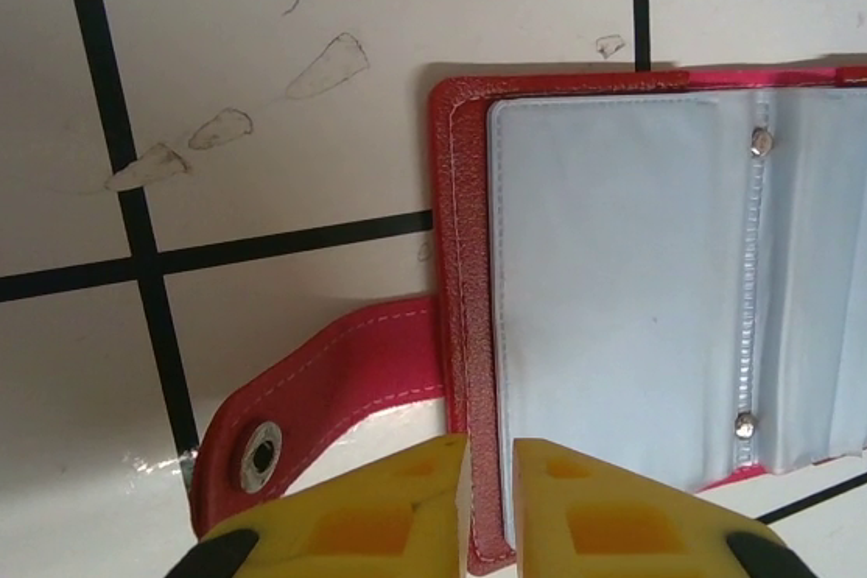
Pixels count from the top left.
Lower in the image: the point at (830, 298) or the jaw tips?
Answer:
the jaw tips
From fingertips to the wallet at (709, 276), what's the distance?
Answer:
7.1 centimetres
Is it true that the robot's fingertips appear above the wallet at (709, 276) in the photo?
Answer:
no
